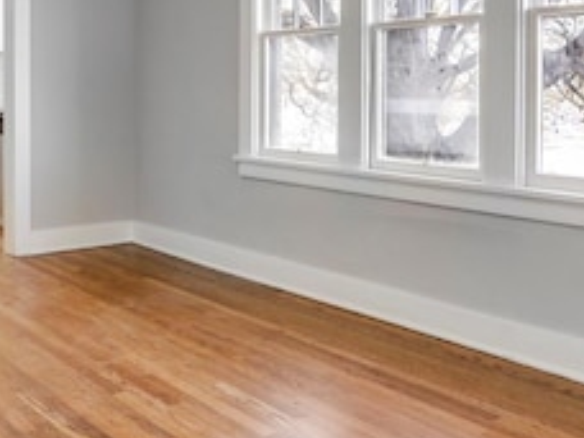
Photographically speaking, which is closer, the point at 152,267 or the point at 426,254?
the point at 426,254

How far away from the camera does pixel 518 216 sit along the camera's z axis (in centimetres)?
359

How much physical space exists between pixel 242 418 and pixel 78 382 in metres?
0.67

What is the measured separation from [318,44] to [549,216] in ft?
5.25

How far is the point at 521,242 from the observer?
361 cm

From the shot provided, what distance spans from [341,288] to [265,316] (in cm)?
47

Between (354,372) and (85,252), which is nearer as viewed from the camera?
(354,372)

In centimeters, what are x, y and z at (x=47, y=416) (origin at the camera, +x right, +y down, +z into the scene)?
(-86, 69, 274)

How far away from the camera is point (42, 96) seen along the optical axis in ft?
16.8

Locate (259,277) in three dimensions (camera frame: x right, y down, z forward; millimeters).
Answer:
(-217, 336, 4799)

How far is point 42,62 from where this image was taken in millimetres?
5071

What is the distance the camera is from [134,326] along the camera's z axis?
380cm

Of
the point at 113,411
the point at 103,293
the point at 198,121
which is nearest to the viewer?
the point at 113,411

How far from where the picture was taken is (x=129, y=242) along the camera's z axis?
18.8 ft

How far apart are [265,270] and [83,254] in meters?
1.34

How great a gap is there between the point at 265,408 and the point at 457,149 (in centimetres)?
158

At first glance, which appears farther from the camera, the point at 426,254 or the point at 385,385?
the point at 426,254

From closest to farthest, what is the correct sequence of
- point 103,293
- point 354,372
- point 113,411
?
1. point 113,411
2. point 354,372
3. point 103,293

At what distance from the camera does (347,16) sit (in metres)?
4.11

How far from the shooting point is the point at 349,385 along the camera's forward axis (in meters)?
3.25

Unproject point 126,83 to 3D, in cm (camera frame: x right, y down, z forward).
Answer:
(-121, -99, 559)

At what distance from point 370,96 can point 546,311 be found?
129cm

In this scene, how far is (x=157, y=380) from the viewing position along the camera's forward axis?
10.4 ft
